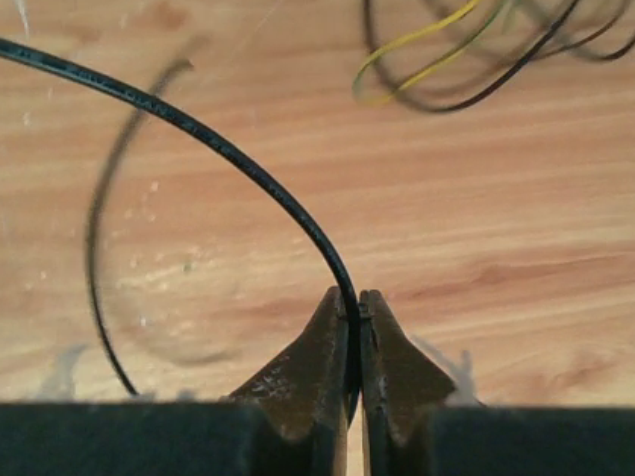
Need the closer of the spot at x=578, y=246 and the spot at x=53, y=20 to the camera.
The spot at x=53, y=20

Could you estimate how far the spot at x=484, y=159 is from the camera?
23.5 centimetres

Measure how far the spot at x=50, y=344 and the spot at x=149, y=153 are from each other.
7.9 centimetres

